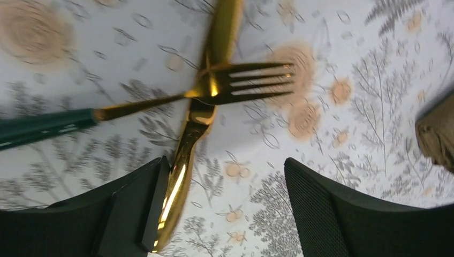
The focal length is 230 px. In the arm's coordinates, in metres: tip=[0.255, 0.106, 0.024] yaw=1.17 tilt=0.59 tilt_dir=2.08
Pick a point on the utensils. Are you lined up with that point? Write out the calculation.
Utensils: at (188, 144)
Where the gripper would land: (216, 149)
Offset right in the image ≈ -0.021 m
Offset up in the image ≈ 0.008 m
Image right, in the arm's axes = (cos(yaw), sin(yaw)) = (cos(1.17), sin(1.17)) = (0.390, 0.921)
Image up, in the arm's axes = (-sin(yaw), cos(yaw)) = (-0.921, 0.390)
Move = offset right · image right + offset up · image up = -0.021 · (0.390, 0.921) + 0.008 · (-0.921, 0.390) = (-0.016, -0.016) m
Target = tip + move = (0.255, 0.106) + (-0.016, -0.016) = (0.239, 0.090) m
Length of the move = √((-0.016)² + (-0.016)²) = 0.023 m
Lined up (within 0.02 m)? 0.023 ≥ 0.02, so no
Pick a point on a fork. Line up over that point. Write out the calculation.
Fork: at (216, 85)
Where the gripper would land: (216, 149)
Offset right in the image ≈ 0.000 m
Offset up in the image ≈ 0.044 m
Image right, in the arm's axes = (cos(yaw), sin(yaw)) = (cos(1.17), sin(1.17)) = (0.390, 0.921)
Image up, in the arm's axes = (-sin(yaw), cos(yaw)) = (-0.921, 0.390)
Move = offset right · image right + offset up · image up = 0.000 · (0.390, 0.921) + 0.044 · (-0.921, 0.390) = (-0.041, 0.017) m
Target = tip + move = (0.255, 0.106) + (-0.041, 0.017) = (0.214, 0.123) m
Length of the move = √((-0.041)² + 0.017²) = 0.044 m
Already lined up (within 0.02 m)? 0.044 ≥ 0.02, so no
